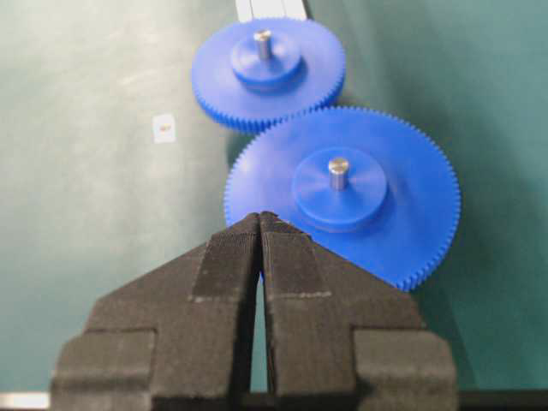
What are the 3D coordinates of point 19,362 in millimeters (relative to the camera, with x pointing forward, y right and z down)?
(381, -172, 102)

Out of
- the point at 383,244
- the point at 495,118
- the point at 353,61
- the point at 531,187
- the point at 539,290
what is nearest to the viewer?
the point at 383,244

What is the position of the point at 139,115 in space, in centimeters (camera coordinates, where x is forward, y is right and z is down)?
(49.8, -11.7, -8.8)

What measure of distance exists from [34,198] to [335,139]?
25.2 centimetres

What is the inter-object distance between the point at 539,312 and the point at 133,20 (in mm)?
461

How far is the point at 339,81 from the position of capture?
421 millimetres

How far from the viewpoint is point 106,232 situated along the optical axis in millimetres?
433

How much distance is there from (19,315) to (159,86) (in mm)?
236

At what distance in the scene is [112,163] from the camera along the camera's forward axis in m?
0.470

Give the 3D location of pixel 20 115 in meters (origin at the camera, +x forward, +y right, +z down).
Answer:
(0.514, -0.231, -0.091)

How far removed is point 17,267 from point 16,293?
0.022 m

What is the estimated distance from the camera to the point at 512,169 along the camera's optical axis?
424mm

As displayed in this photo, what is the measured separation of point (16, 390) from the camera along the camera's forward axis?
14.58 inches

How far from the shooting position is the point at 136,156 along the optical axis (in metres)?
0.472

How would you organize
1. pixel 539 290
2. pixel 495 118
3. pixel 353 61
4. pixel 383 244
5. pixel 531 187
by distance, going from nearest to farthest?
pixel 383 244, pixel 539 290, pixel 531 187, pixel 495 118, pixel 353 61

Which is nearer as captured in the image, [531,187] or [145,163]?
[531,187]

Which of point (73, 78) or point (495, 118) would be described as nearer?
point (495, 118)

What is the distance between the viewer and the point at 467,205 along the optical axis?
1.348 ft

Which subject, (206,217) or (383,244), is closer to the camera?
(383,244)

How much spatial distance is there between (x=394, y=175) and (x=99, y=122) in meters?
0.274

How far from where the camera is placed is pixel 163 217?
17.08 inches

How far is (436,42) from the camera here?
1.661 feet

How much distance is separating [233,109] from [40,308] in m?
0.202
